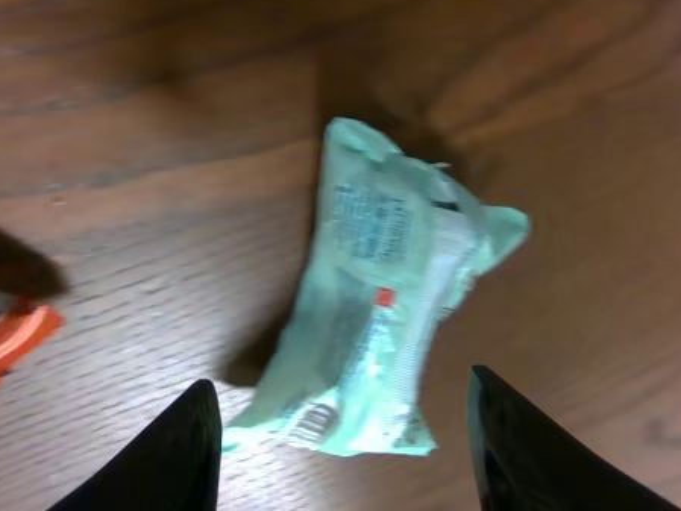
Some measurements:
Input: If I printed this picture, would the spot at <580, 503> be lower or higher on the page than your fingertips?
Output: The spot at <580, 503> is lower in the picture.
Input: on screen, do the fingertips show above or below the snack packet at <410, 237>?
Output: In the frame, the fingertips are below the snack packet at <410, 237>.
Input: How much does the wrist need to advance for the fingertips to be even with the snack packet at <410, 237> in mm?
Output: 59 mm in the pointing direction.
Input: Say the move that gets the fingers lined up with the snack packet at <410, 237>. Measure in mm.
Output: Needs 23 mm to the right and 11 mm up to point at the snack packet at <410, 237>.
